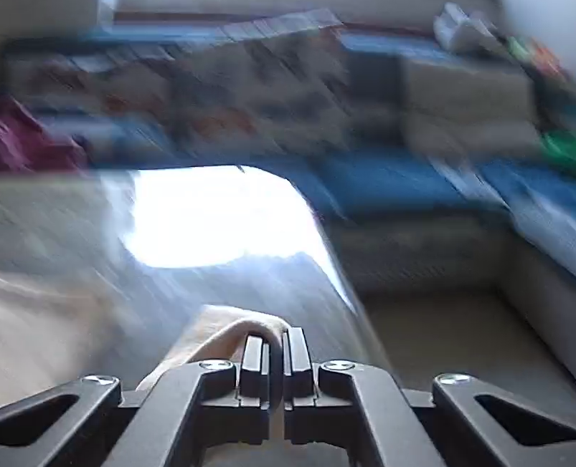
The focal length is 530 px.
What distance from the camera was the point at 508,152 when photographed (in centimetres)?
183.5

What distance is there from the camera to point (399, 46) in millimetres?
1995

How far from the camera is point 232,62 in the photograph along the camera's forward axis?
5.789 feet

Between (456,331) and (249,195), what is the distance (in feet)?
3.538

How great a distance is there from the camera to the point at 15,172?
1.299 m

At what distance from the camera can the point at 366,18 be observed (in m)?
2.586

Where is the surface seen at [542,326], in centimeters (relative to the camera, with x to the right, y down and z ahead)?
(73.3, 27.1, 140.5)

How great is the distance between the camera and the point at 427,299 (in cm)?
160.4

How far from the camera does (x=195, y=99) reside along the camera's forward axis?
176.5 cm

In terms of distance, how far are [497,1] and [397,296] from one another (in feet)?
6.653

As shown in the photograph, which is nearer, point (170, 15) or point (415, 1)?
point (170, 15)

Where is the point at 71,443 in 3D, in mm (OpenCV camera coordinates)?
(-31, 30, 69)

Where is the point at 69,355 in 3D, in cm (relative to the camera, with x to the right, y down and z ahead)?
(-14.0, 8.0, 32.0)

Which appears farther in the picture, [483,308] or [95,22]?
[95,22]

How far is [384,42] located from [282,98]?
0.541 metres

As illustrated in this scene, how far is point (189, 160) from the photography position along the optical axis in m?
1.608

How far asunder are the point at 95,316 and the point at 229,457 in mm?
155

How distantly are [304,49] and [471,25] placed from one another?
2.539ft

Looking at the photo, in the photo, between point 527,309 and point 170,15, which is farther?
point 170,15

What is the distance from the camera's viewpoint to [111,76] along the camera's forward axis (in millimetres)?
1690

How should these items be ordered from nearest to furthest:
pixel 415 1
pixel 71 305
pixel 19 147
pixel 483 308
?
pixel 71 305
pixel 19 147
pixel 483 308
pixel 415 1

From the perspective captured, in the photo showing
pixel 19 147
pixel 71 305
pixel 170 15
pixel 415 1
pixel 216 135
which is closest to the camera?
pixel 71 305

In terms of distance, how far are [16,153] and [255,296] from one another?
1222mm
